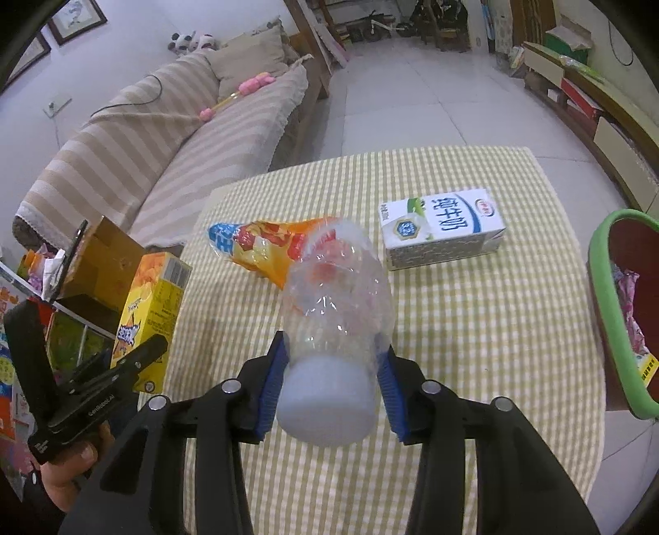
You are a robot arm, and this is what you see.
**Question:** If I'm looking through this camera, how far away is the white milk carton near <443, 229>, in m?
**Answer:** 0.188

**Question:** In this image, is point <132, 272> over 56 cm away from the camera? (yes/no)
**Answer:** No

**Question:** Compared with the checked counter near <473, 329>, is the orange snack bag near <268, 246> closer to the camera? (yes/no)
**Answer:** No

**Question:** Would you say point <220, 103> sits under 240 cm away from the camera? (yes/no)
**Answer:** Yes

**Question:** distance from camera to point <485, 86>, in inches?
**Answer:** 43.6

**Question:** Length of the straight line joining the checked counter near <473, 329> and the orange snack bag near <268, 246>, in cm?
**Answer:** 19.0

